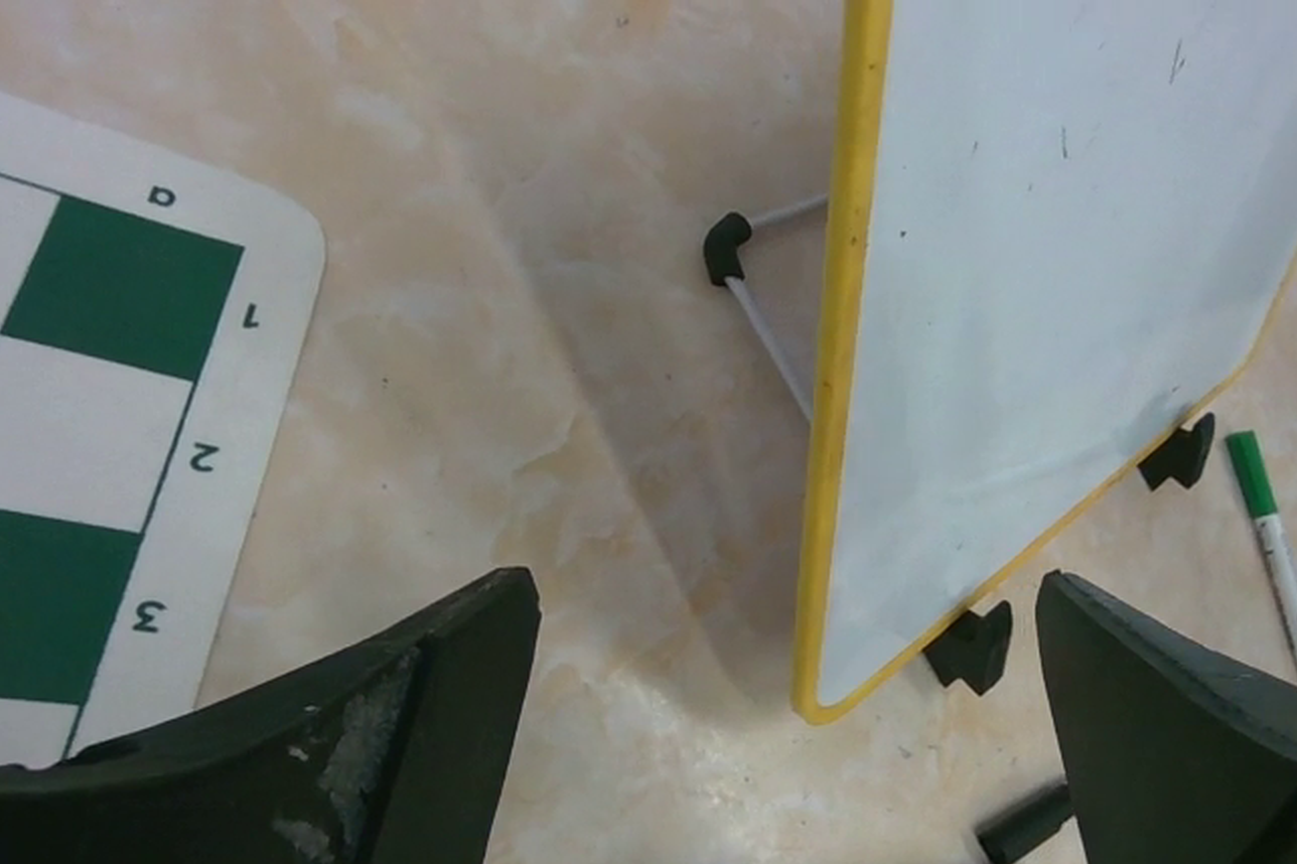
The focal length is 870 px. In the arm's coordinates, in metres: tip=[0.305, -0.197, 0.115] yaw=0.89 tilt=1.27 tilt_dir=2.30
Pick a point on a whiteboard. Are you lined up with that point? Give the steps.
Whiteboard: pixel (1088, 146)
Going straight down, the gripper lands at: (597, 674)
Error right in the image ≈ 0.060 m
Error up in the image ≈ 0.101 m
Image right, in the arm's axes = (cos(yaw), sin(yaw)) = (cos(0.89), sin(0.89)) = (0.629, 0.777)
Image up, in the arm's axes = (-sin(yaw), cos(yaw)) = (-0.777, 0.629)
Move = error right · image right + error up · image up = 0.060 · (0.629, 0.777) + 0.101 · (-0.777, 0.629) = (-0.041, 0.110) m
Goal = tip + move = (0.305, -0.197) + (-0.041, 0.110) = (0.264, -0.087) m
Length of the move = √((-0.041)² + 0.110²) = 0.117 m
Lined up (within 0.02 m)? 0.117 ≥ 0.02, so no
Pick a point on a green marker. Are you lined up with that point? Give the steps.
Green marker: pixel (1243, 442)
Going straight down, the gripper lands at: (597, 674)
Error right in the image ≈ 0.299 m
Error up in the image ≈ 0.129 m
Image right, in the arm's axes = (cos(yaw), sin(yaw)) = (cos(0.89), sin(0.89)) = (0.629, 0.777)
Image up, in the arm's axes = (-sin(yaw), cos(yaw)) = (-0.777, 0.629)
Move = error right · image right + error up · image up = 0.299 · (0.629, 0.777) + 0.129 · (-0.777, 0.629) = (0.088, 0.313) m
Goal = tip + move = (0.305, -0.197) + (0.088, 0.313) = (0.393, 0.116) m
Length of the move = √(0.088² + 0.313²) = 0.325 m
Lined up (within 0.02 m)? 0.325 ≥ 0.02, so no
